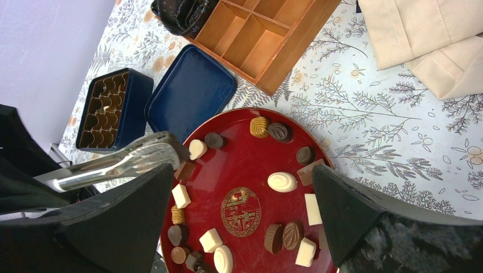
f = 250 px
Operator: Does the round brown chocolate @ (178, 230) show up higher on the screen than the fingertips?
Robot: no
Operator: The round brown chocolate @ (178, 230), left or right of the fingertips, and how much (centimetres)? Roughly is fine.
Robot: left: 10cm
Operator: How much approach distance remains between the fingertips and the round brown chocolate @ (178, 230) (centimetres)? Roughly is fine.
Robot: about 6cm
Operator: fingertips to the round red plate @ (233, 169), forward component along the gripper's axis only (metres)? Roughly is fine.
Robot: about 0.13m
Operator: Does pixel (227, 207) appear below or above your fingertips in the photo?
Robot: below
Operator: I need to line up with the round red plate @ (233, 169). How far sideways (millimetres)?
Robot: left: 15mm
